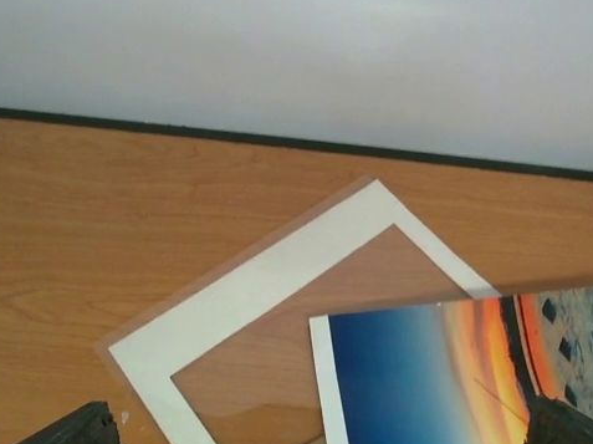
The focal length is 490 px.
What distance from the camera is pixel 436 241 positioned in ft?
1.560

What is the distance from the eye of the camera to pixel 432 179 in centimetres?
52.5

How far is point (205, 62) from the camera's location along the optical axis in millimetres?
482

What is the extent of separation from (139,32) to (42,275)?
0.235m

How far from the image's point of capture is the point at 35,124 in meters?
0.517

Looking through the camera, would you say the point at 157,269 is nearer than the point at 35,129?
Yes

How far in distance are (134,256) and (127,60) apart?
0.195 metres

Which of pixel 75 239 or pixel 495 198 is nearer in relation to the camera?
pixel 75 239

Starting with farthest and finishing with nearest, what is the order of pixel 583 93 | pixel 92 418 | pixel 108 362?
pixel 583 93 → pixel 108 362 → pixel 92 418

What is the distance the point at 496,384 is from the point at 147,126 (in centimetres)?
43.4

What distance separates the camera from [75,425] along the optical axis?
79mm

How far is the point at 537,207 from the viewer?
516 mm

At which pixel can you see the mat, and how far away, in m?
(252, 280), 0.432 m

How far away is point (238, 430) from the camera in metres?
0.357

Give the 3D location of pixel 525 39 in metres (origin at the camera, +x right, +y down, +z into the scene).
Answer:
(0.207, -0.165, 0.440)

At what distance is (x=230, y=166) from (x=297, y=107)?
0.094 metres

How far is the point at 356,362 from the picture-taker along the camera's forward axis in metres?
0.393

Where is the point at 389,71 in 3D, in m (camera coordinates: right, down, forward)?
(0.091, -0.145, 0.476)
